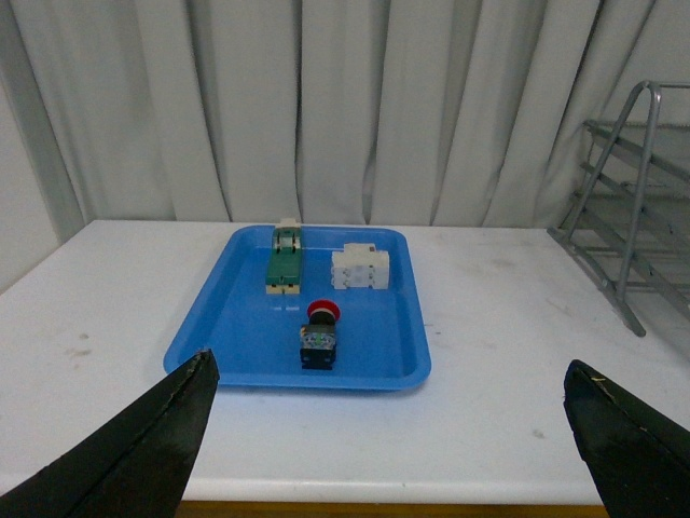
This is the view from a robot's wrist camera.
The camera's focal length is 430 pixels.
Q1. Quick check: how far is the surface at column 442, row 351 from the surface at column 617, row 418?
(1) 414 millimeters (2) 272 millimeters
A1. 1

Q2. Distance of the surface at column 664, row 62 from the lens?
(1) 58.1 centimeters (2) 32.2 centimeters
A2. 1

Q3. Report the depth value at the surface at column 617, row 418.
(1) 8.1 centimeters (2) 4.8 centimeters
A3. 1

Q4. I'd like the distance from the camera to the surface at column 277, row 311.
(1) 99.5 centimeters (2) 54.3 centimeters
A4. 2

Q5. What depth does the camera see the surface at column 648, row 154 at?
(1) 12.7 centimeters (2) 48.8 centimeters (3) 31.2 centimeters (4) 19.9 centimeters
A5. 2

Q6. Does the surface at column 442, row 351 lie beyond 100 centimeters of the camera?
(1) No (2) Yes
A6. 1

